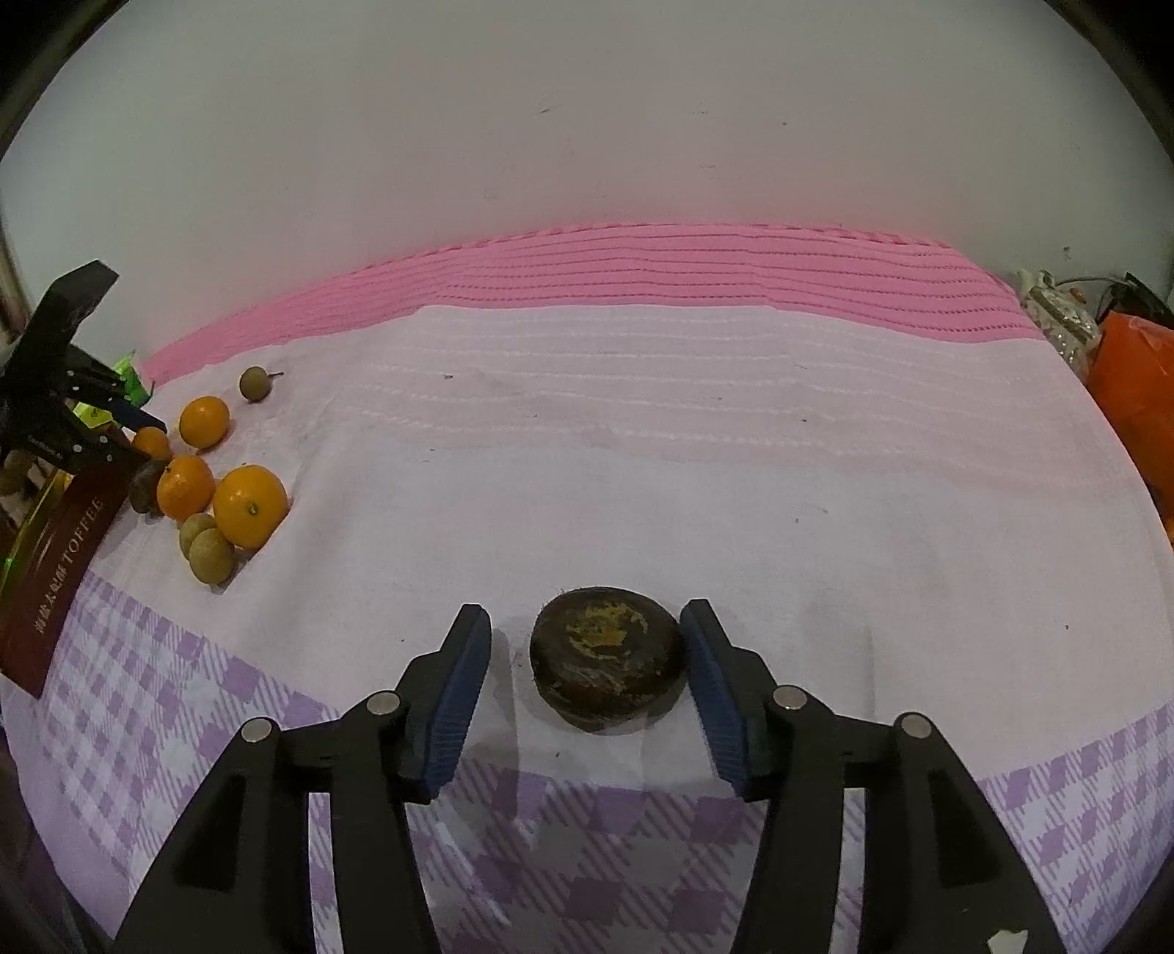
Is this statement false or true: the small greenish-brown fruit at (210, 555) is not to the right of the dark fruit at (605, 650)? true
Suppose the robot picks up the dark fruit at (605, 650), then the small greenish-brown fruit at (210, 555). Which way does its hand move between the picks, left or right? left
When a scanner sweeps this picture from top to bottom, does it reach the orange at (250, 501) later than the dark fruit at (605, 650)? no
